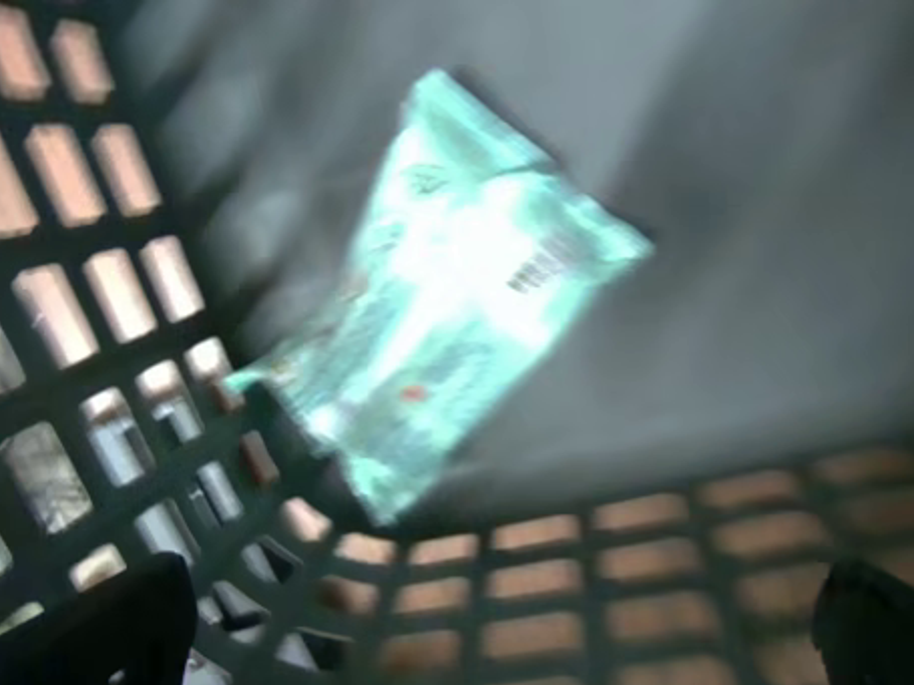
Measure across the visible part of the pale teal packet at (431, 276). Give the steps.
Physical size ≈ 11.5 cm
Edges: (298, 420), (544, 155)
Size in the image = √((544 − 298)² + (420 − 155)²) = 362 px
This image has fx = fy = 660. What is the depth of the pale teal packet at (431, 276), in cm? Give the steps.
Distance = focal length × physical size ÷ size in the image = 660 × 11.5 ÷ 362 = 21.0 cm
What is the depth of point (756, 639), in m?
0.163
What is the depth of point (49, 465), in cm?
15.9
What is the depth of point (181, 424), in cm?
20.1
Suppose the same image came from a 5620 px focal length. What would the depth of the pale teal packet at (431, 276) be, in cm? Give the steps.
Distance = focal length × physical size ÷ size in the image = 5620 × 11.5 ÷ 362 = 178.5 cm
